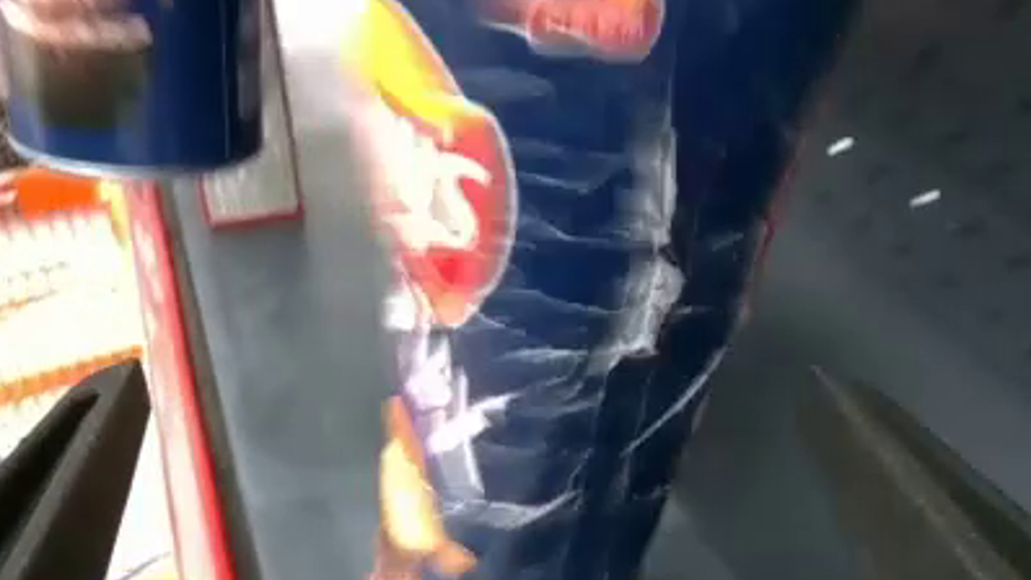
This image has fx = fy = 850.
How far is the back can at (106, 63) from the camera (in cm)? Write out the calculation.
True size ~ 5.9 cm
Endpoints: (6, 63), (260, 63)
Size in pixels = 260 - 6 = 254 px
Distance = focal length * true size / size in pixels = 850 * 5.9 / 254 = 19.7 cm
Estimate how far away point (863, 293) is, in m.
0.387
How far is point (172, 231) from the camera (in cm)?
42.7
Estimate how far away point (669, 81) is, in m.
0.097
